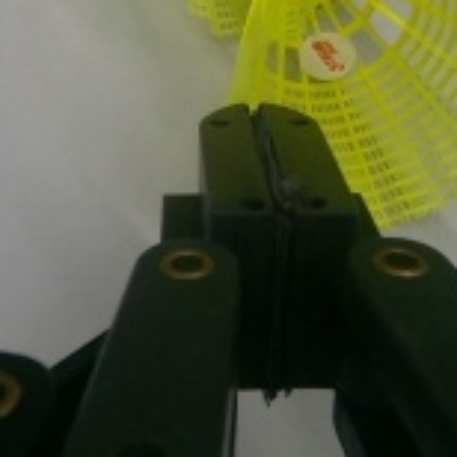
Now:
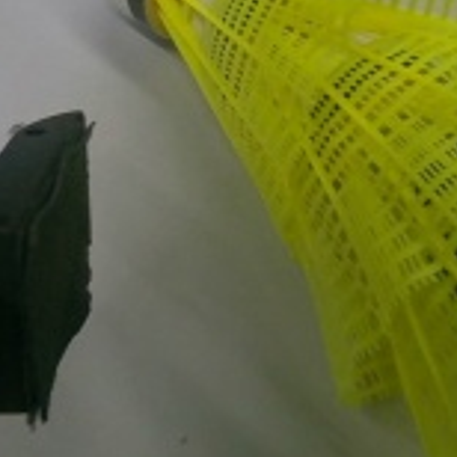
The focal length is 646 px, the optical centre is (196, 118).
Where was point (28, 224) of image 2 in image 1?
on the gripper
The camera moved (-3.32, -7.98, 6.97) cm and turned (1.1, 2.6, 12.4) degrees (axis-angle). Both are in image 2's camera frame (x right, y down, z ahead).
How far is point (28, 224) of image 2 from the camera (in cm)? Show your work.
Match in image 1: it moves with the camera, so can't triangulate
Estimated depth ≈ 6.7 cm
